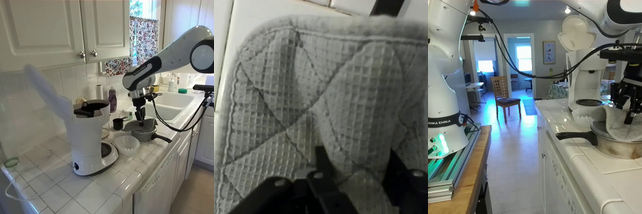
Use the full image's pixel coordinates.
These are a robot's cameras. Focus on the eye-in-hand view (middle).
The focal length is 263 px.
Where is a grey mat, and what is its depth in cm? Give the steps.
Position in the image: (294, 115)
Edges: (219, 120), (425, 121)
Apparent size = sqrt((425 - 219)**2 + (121 - 120)**2) = 206 px
Actual size ~ 12.2 cm
Distance from the camera = focal length * actual size / apparent size = 263 * 12.2 / 206 = 15.6 cm
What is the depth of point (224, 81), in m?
0.231
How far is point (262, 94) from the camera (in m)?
0.152
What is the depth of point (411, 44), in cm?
11.1
